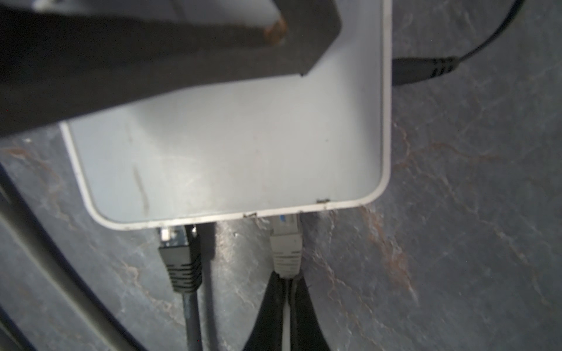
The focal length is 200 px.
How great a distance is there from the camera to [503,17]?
75 millimetres

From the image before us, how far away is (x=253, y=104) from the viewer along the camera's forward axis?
0.200 ft

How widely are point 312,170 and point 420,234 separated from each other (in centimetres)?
6.8

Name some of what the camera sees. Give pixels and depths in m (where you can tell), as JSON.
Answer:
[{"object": "grey cable", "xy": [287, 322]}, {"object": "plug", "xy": [285, 243], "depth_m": 0.081}]

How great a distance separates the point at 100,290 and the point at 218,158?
9.9 centimetres

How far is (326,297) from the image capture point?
100 mm

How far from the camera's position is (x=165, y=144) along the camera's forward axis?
64mm

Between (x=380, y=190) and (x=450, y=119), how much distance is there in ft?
0.16

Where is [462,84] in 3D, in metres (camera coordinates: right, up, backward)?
(0.073, 0.032, -0.080)

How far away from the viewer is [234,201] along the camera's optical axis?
68mm

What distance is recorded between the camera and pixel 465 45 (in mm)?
77

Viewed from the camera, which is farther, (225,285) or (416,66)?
(225,285)

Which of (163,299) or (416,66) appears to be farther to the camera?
(163,299)

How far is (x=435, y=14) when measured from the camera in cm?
7.5

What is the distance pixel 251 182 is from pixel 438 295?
0.11 metres

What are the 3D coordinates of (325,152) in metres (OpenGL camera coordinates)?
(0.013, 0.005, -0.064)

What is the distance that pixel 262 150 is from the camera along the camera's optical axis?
64mm
